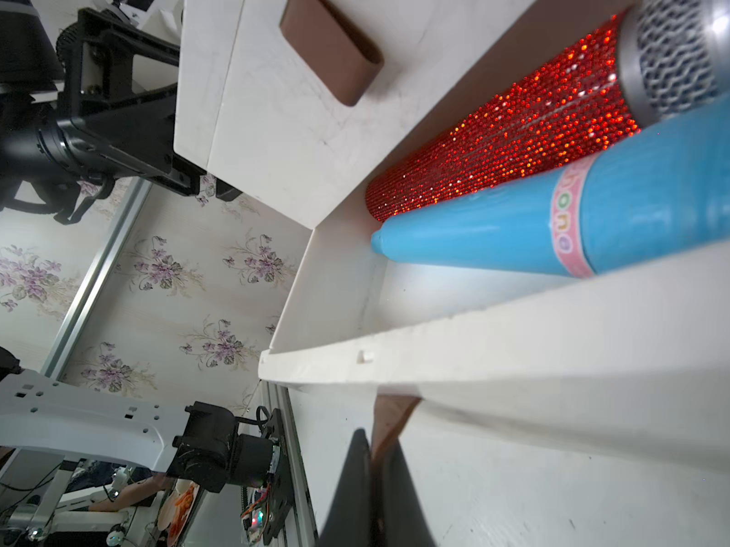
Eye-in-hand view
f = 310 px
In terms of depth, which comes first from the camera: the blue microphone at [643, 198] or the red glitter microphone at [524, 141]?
the blue microphone
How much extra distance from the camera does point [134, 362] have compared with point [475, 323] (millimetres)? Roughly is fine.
609 mm
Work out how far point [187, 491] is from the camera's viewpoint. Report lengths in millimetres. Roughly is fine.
857 mm
